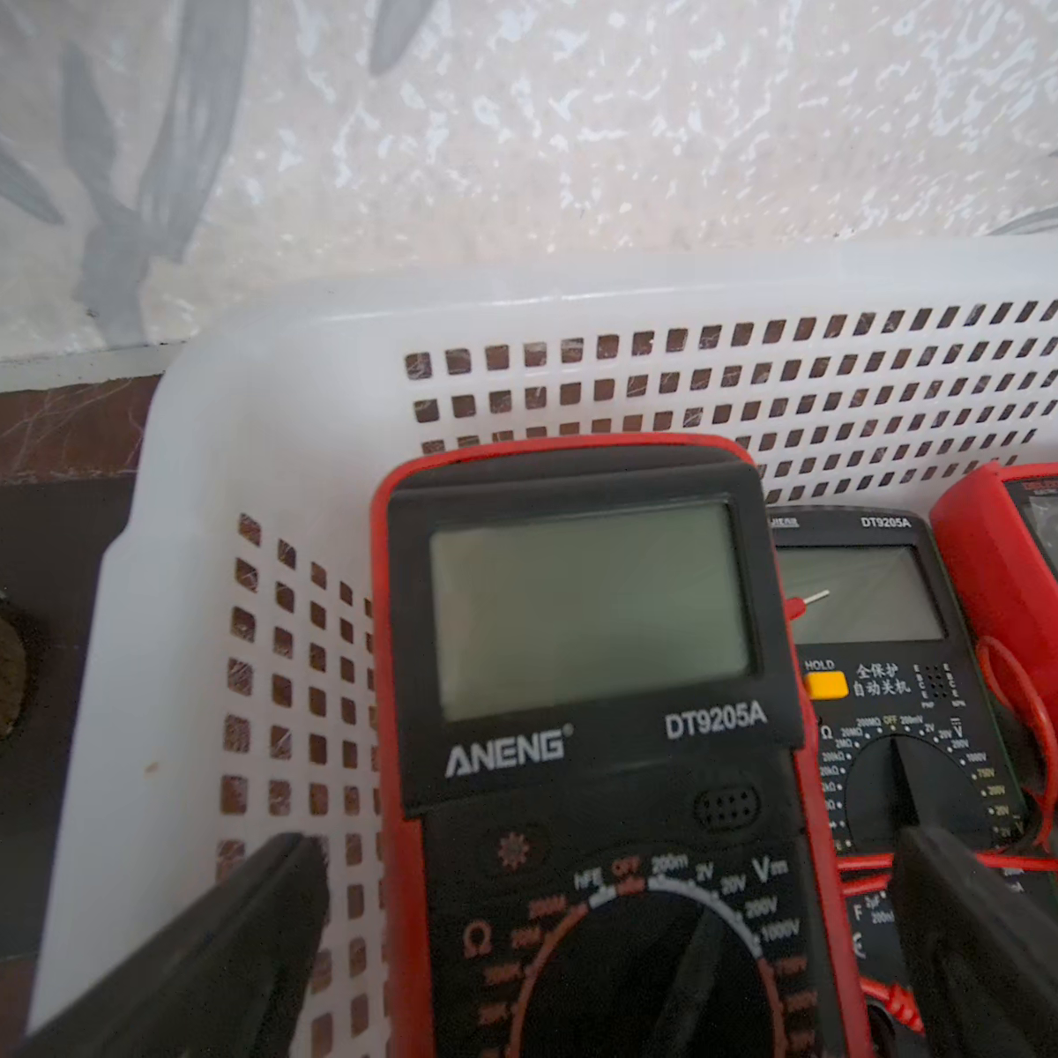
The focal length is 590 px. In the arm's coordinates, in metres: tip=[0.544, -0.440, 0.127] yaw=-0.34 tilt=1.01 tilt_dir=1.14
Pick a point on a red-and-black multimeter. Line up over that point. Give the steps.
Red-and-black multimeter: at (619, 909)
Going straight down, the gripper lands at: (597, 864)
Gap right in the picture ≈ 0.005 m
Gap up in the picture ≈ -0.007 m
Picture right, in the arm's axes = (cos(yaw), sin(yaw)) = (cos(-0.34), sin(-0.34)) = (0.943, -0.333)
Picture up, in the arm's axes = (-sin(yaw), cos(yaw)) = (0.333, 0.943)
Move = gap right * picture right + gap up * picture up = 0.005 * (0.943, -0.333) + (-0.007) * (0.333, 0.943) = (0.002, -0.008) m
Goal = tip + move = (0.544, -0.440) + (0.002, -0.008) = (0.546, -0.448) m
Distance to move = sqrt(0.002^2 + (-0.008)^2) = 0.008 m
Lined up already (within 0.02 m)? 0.008 < 0.02, so yes
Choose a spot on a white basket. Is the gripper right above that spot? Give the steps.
White basket: at (883, 361)
Going straight down, the gripper lands at: (597, 864)
Gap right in the picture ≈ 0.099 m
Gap up in the picture ≈ 0.141 m
Picture right, in the arm's axes = (cos(yaw), sin(yaw)) = (cos(-0.34), sin(-0.34)) = (0.943, -0.333)
Picture up, in the arm's axes = (-sin(yaw), cos(yaw)) = (0.333, 0.943)
Move = gap right * picture right + gap up * picture up = 0.099 * (0.943, -0.333) + 0.141 * (0.333, 0.943) = (0.140, 0.100) m
Goal = tip + move = (0.544, -0.440) + (0.140, 0.100) = (0.684, -0.340) m
Distance to move = sqrt(0.140^2 + 0.100^2) = 0.172 m
Lined up (within 0.02 m)? 0.172 >= 0.02, so no
